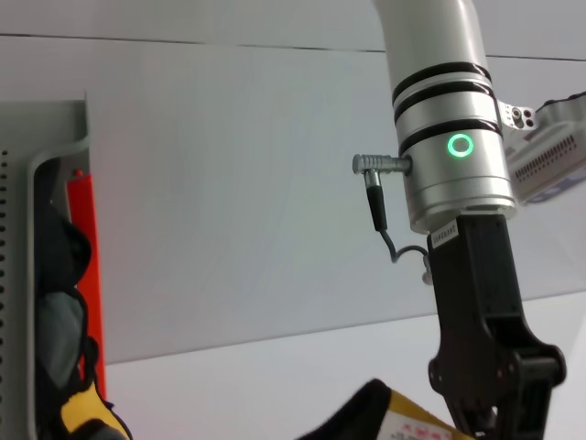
> Measured from the camera, is the point at 35,148 farther than the point at 353,188? Write 1 for yes and 0 for no.
0
> is the point at 39,218 closer than 10cm to the camera
Write 1 for yes and 0 for no.
0
> What depth would a depth sensor at the camera report for the point at 188,359?
69.4cm
> By how much does the camera's distance to the point at 396,210 exceed its distance to the point at 71,93?
16.0cm
> What's the length of the vector from the point at 396,210 to the point at 188,359?
32.1cm
> the camera and the point at 24,368 more than 50cm apart? Write 1 for yes and 0 for no.
0
